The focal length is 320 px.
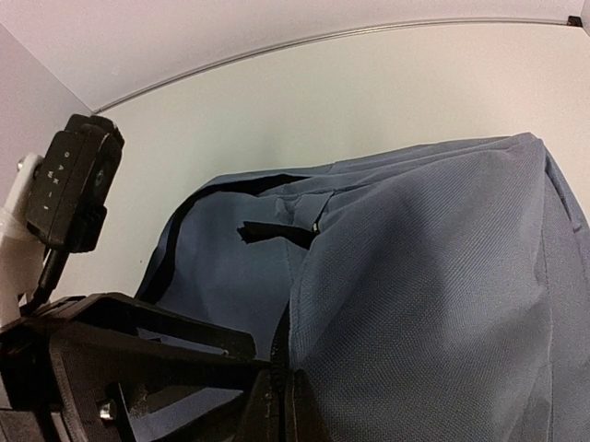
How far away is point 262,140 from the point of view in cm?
42.4

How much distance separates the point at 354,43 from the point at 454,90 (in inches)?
7.37

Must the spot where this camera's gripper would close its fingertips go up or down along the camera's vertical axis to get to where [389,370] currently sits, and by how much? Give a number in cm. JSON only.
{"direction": "down", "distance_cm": 3.1}

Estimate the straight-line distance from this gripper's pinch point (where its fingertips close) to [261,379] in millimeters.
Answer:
15

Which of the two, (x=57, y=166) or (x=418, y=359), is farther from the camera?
(x=418, y=359)

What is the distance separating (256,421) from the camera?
0.07 m

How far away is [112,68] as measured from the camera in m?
0.59

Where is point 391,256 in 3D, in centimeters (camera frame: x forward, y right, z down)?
(19.0, 6.4, 2.2)

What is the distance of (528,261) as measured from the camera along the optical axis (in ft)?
0.60

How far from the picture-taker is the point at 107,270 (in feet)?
1.39

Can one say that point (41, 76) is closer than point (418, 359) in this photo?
No

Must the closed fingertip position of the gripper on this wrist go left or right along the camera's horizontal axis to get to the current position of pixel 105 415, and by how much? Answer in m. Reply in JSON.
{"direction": "left", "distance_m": 0.059}

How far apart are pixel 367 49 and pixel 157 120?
0.39 metres

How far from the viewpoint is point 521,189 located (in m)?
0.20

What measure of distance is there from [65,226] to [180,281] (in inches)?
8.16

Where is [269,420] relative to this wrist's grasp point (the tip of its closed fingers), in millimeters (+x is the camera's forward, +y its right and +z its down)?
(-27, -7, -3)

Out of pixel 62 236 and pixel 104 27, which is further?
pixel 104 27

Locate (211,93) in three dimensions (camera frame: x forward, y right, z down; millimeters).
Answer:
(514, -134, -224)

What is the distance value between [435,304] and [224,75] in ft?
1.69

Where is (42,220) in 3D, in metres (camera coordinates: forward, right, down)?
(0.091, -0.088, 0.000)

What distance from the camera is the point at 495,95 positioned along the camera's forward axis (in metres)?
0.34

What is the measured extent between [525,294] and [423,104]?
0.919 feet

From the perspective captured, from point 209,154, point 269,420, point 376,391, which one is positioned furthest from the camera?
point 209,154

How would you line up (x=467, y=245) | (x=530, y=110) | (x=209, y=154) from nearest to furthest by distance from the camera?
(x=467, y=245), (x=530, y=110), (x=209, y=154)

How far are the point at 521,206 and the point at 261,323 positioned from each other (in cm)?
22.1

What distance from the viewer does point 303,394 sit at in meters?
0.08

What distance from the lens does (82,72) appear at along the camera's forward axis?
58.5 cm
